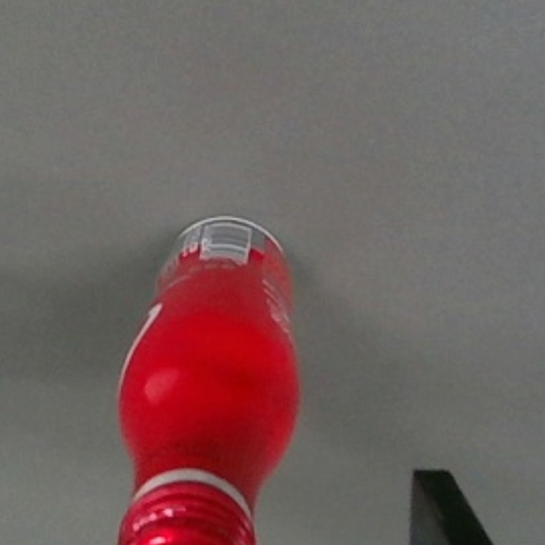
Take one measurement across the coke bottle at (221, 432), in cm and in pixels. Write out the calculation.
Real span ≈ 4.5 cm
Endpoints: (122, 428), (291, 435)
Span in the image = sqrt((291 - 122)^2 + (435 - 428)^2) = 169 px
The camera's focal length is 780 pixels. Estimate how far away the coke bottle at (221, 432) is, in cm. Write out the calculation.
Depth = focal length * real span / span in the image = 780 * 4.5 / 169 = 20.8 cm
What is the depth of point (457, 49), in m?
0.30
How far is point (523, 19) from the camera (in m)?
0.30
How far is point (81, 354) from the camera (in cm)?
33.9
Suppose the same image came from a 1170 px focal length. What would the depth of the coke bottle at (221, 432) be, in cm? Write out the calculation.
Depth = focal length * real span / span in the image = 1170 * 4.5 / 169 = 31.2 cm
